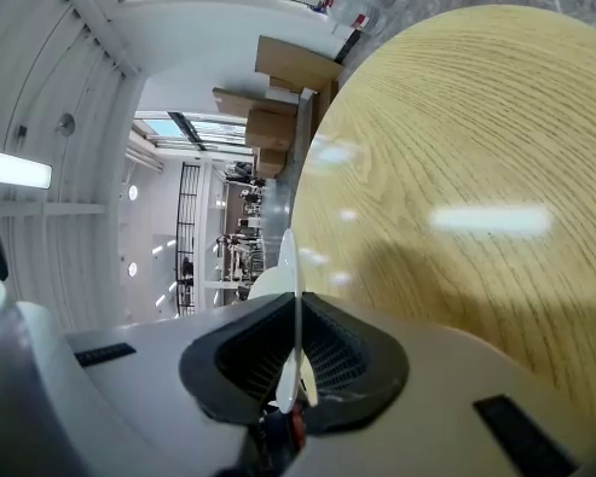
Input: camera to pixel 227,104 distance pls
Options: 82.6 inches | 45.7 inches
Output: 82.6 inches
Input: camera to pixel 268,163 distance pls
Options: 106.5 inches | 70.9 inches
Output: 106.5 inches
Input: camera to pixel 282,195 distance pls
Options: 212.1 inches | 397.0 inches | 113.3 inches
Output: 113.3 inches
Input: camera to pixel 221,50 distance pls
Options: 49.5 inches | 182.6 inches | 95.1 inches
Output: 49.5 inches
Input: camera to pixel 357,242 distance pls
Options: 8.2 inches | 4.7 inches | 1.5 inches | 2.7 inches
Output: 8.2 inches
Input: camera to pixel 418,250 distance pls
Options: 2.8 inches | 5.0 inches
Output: 5.0 inches
